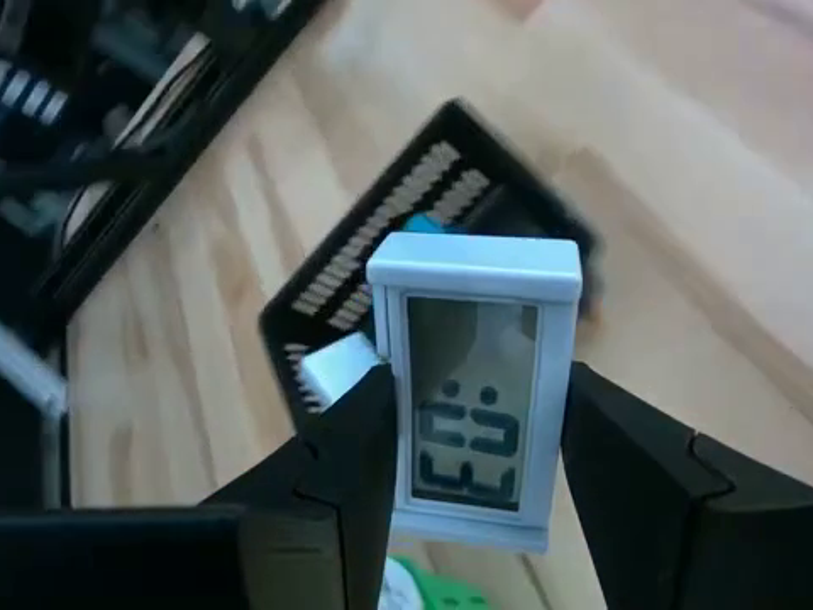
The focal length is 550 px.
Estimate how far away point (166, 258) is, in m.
0.498
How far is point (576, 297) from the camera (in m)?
0.089
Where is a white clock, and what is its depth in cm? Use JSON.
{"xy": [476, 295], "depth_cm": 9.1}
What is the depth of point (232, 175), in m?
0.468
